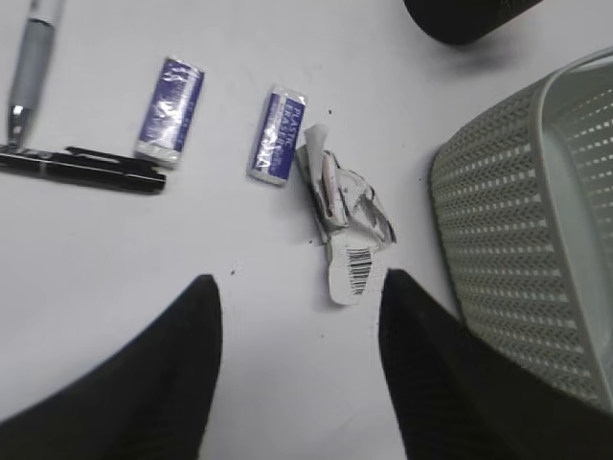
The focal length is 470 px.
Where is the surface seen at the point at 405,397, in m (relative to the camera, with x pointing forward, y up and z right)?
(0.102, -0.040, 0.021)

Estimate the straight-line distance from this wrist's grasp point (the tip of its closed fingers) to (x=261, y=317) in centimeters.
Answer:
11.7

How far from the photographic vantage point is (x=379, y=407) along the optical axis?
253 mm

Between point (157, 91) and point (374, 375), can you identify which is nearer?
point (157, 91)

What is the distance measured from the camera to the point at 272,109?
0.239 m

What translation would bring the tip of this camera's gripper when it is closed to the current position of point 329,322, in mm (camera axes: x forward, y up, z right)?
(127, -33, 13)

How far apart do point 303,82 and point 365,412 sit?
18.0 cm

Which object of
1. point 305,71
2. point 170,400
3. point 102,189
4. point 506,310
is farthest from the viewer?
point 305,71

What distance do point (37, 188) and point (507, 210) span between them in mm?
208

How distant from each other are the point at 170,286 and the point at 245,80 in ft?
0.365

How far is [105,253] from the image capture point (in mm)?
209

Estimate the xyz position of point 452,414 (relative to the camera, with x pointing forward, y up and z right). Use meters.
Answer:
(0.073, -0.031, 0.022)

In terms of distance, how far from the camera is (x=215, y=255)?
22.8cm

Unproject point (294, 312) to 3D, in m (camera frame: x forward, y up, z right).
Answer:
(0.240, -0.051, -0.007)

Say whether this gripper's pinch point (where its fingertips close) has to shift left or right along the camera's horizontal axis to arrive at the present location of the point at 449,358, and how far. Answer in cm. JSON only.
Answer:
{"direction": "right", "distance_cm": 2.5}

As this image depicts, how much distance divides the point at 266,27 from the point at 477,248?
162 millimetres

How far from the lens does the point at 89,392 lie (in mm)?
70

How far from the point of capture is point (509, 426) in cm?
6.0

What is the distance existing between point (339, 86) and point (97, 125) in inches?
5.10

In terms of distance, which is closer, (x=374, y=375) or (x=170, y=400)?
(x=170, y=400)

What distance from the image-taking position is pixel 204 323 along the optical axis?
10.0 centimetres

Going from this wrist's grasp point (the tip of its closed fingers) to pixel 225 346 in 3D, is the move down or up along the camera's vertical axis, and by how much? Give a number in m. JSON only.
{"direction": "down", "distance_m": 0.038}

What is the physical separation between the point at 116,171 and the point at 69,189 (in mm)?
22

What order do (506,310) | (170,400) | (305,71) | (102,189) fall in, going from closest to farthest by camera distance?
1. (170,400)
2. (102,189)
3. (506,310)
4. (305,71)

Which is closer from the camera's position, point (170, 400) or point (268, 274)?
point (170, 400)

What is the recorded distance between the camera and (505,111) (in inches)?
8.72

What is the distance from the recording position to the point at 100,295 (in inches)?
8.11
